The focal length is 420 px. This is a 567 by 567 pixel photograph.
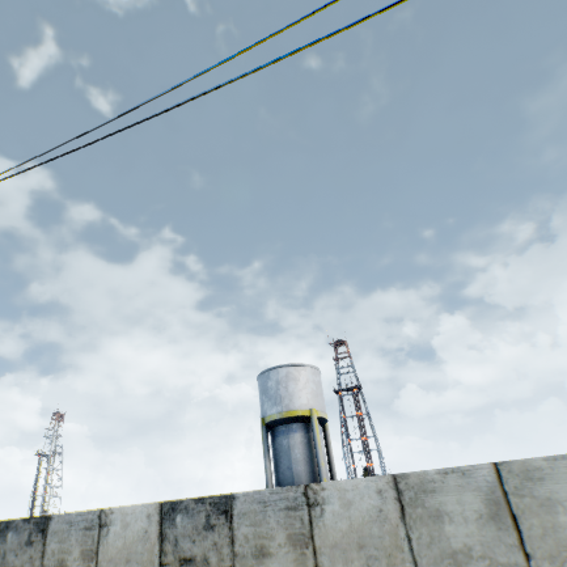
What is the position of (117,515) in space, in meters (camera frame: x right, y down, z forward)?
(-2.83, 4.03, 6.47)

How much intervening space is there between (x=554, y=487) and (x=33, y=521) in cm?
820

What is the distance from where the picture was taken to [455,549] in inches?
197

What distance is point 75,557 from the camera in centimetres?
633

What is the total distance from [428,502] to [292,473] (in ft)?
63.9

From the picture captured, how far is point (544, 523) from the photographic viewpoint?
4924 millimetres

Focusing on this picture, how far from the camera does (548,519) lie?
16.2ft

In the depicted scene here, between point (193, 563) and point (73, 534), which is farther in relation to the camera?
point (73, 534)

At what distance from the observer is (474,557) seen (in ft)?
16.2

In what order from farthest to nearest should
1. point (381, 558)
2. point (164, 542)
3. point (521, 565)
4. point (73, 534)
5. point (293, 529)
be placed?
point (73, 534) → point (164, 542) → point (293, 529) → point (381, 558) → point (521, 565)

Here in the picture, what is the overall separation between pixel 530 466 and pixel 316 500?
2.67 metres

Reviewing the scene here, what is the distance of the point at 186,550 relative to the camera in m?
5.87

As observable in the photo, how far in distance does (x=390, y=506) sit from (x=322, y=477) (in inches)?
740

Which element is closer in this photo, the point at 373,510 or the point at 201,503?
the point at 373,510

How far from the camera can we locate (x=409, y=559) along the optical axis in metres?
5.08

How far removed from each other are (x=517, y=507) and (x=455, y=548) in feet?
2.86

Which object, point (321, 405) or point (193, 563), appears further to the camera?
point (321, 405)

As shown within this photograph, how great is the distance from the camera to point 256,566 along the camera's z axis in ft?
18.1

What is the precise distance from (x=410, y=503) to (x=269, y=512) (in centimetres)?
194

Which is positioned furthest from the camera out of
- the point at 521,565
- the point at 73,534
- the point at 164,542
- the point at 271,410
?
the point at 271,410

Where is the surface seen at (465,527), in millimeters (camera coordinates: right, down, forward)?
(2148, 3029, 5100)

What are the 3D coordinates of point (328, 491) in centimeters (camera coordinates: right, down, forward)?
(58, 301, 573)

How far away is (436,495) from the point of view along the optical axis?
535 cm
